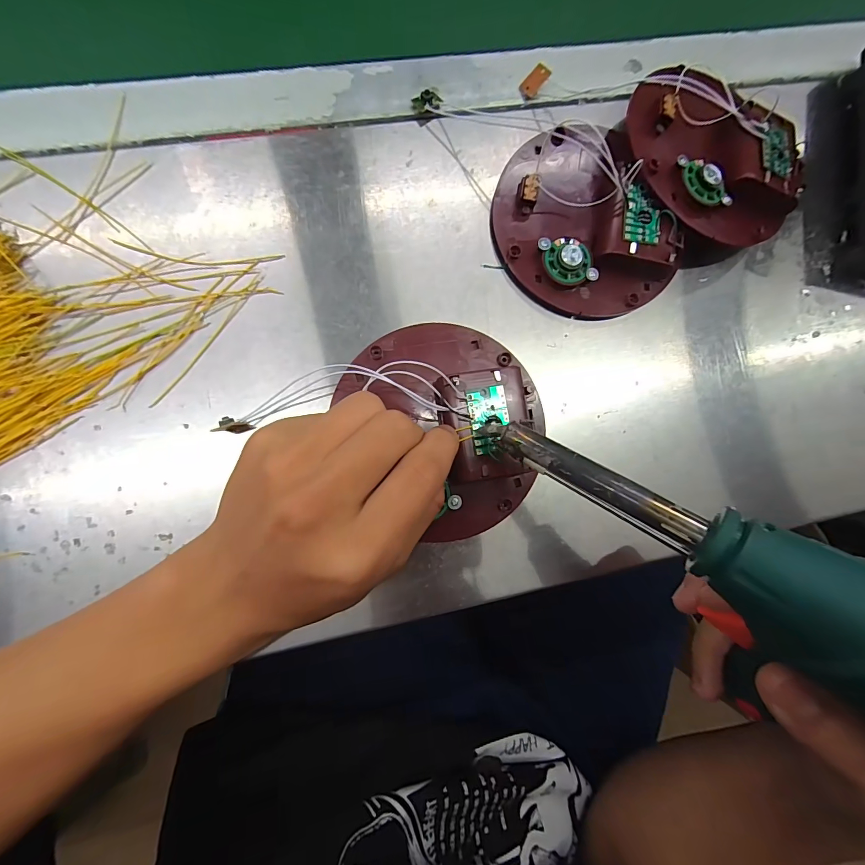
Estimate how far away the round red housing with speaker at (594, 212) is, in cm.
23.0
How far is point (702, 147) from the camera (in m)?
0.219
